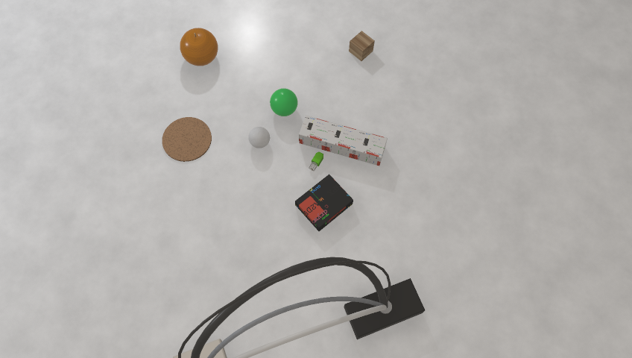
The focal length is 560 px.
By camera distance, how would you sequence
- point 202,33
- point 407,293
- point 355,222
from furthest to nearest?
1. point 202,33
2. point 355,222
3. point 407,293

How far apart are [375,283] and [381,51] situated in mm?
532

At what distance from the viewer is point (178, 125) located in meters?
1.137

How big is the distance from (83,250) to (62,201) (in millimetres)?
114

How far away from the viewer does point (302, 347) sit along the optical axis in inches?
38.20

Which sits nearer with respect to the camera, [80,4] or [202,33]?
[202,33]

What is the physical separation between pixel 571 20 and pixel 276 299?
900mm

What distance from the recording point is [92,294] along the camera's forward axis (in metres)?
1.004

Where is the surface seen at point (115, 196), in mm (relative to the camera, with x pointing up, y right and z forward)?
(-34, -389, 1079)

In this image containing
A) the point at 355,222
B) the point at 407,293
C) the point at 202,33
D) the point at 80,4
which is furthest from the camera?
the point at 80,4

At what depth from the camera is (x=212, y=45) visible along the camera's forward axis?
1.153 m

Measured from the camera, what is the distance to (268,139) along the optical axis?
110.0 cm

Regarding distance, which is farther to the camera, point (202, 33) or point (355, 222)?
point (202, 33)

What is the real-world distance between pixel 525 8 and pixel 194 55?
748 millimetres

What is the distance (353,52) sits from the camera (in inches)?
47.36

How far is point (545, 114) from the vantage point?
115.6cm

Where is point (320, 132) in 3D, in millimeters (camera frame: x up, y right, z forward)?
(92, 8, 1092)

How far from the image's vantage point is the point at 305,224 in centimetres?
105.9

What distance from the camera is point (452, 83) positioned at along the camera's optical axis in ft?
3.885

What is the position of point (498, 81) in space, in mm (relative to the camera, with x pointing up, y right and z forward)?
(208, 389, 1187)

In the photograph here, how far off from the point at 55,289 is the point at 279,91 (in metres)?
0.558

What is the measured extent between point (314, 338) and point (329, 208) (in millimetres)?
236

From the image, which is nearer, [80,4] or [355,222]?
[355,222]
